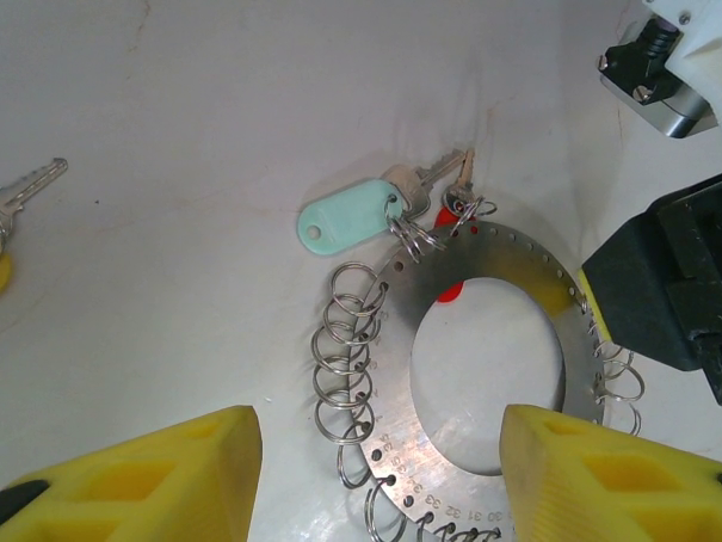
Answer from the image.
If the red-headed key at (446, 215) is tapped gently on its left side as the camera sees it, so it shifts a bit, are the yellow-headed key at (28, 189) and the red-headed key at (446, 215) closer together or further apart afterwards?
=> further apart
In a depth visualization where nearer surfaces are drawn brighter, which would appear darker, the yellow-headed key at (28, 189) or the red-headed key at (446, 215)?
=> the red-headed key
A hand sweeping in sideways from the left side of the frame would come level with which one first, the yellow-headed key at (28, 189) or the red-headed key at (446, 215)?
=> the yellow-headed key
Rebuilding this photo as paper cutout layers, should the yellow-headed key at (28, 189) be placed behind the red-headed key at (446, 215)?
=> no
